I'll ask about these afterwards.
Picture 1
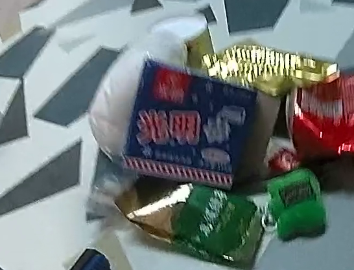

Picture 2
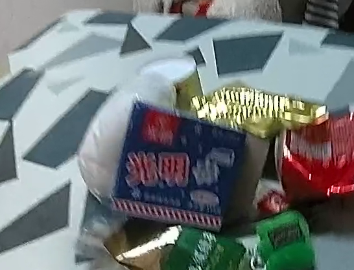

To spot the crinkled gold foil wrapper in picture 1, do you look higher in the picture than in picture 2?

yes

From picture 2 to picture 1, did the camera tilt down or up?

down

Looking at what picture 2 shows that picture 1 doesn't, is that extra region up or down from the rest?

up

